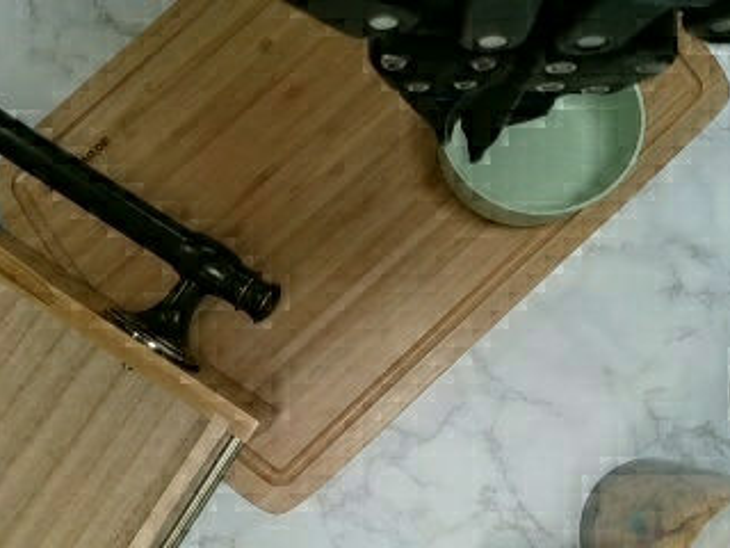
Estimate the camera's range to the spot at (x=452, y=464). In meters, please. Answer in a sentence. The z-distance from the camera to the spot at (x=452, y=464) is 0.443 m.
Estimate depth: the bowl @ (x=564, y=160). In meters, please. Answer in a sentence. The bowl @ (x=564, y=160) lies at roughly 0.447 m from the camera.
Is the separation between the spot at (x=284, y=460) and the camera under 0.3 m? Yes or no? No
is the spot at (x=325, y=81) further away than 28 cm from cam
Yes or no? Yes
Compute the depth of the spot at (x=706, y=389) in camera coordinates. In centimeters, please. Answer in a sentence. The distance from the camera to the spot at (x=706, y=389) is 45.3 cm.
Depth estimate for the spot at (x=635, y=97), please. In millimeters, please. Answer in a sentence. The distance between the lens and the spot at (x=635, y=97) is 406 mm.
